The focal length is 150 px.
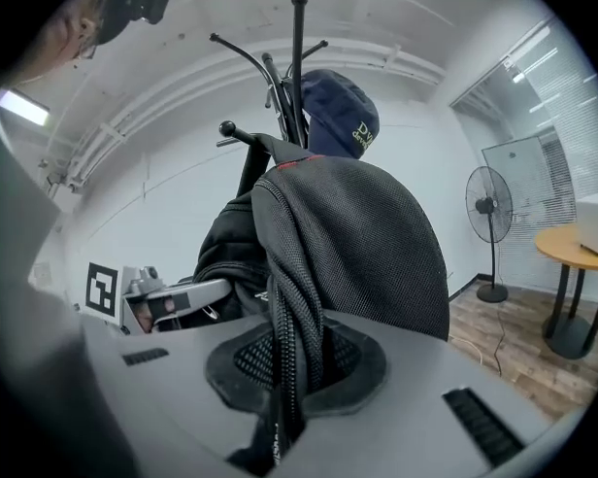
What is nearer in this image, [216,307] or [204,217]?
[216,307]

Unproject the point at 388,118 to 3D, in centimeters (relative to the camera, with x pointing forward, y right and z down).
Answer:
(119.5, 98.8, -135.8)

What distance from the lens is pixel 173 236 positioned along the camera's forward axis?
1.136 metres

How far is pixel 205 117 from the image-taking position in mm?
1163

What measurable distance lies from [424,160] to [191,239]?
8.135 ft

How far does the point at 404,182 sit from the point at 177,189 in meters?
2.191

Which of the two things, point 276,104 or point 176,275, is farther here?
point 176,275

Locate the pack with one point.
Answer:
(361, 236)

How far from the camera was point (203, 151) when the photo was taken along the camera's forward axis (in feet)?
3.795

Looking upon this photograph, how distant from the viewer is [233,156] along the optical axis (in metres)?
1.159

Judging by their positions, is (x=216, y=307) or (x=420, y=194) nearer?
(x=216, y=307)

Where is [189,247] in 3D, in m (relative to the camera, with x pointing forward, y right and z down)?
(1.137, -0.968, 0.072)

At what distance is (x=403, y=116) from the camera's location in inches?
47.08

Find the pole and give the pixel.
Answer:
(297,63)

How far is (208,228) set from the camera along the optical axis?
1.144 m

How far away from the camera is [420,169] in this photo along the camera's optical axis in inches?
46.74

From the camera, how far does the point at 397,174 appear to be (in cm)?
118.2

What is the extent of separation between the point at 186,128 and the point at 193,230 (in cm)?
117.0

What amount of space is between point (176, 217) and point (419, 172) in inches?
96.70
